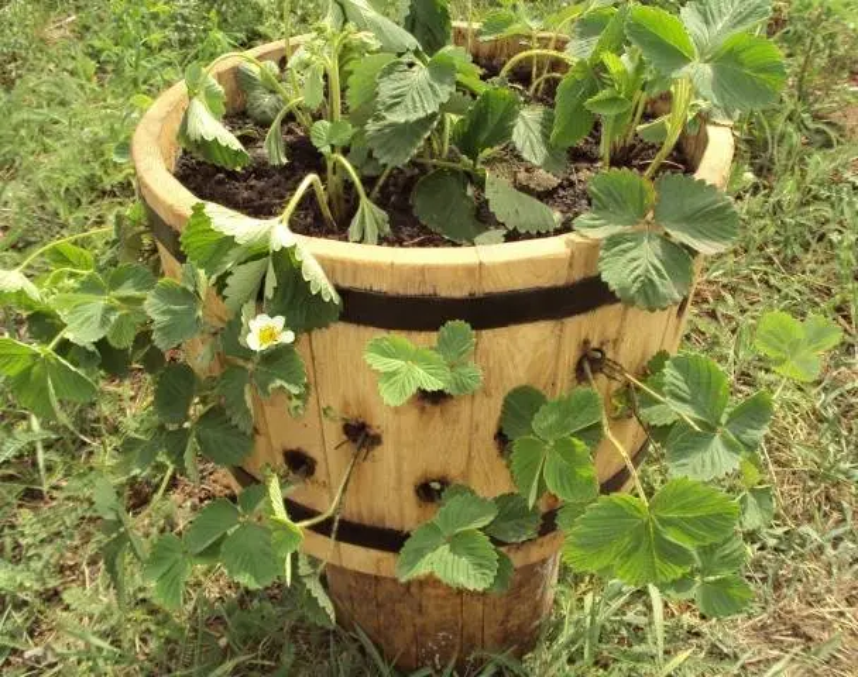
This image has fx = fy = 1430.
closest to cam between the green leaf at column 649, row 532 and the barrel base?
A: the green leaf B: the barrel base
-> A
From the image, estimate how long the green leaf at column 649, row 532 really is.
A: 72 mm B: 137 mm
-> B
How long is the wooden barrel in reality?
A: 311 mm B: 911 mm C: 532 mm
-> C
